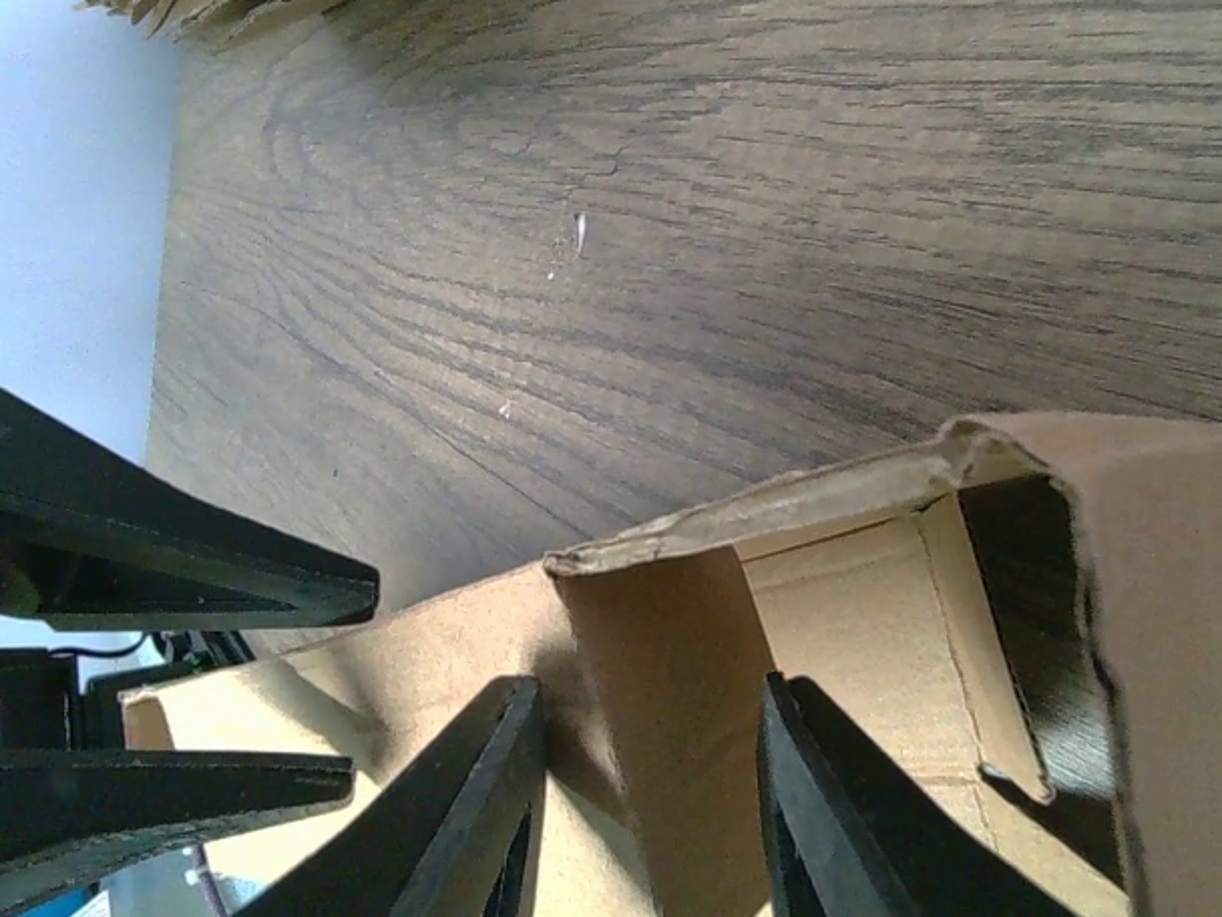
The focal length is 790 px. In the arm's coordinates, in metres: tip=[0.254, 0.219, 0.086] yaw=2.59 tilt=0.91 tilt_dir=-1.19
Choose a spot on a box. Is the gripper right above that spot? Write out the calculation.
Box: at (1038, 600)
Going straight down, the gripper lands at: (652, 721)
Error right in the picture ≈ 0.017 m
Error up in the picture ≈ 0.008 m
Picture right, in the arm's axes = (cos(yaw), sin(yaw)) = (cos(2.59), sin(2.59)) = (-0.852, 0.524)
Picture up, in the arm's axes = (-sin(yaw), cos(yaw)) = (-0.524, -0.852)
Move = error right × picture right + error up × picture up = 0.017 × (-0.852, 0.524) + 0.008 × (-0.524, -0.852) = (-0.019, 0.002) m
New position = tip + move = (0.254, 0.219) + (-0.019, 0.002) = (0.235, 0.221) m
Distance to move = √((-0.019)² + 0.002²) = 0.019 m
Lined up (within 0.02 m)? 0.019 < 0.02, so yes
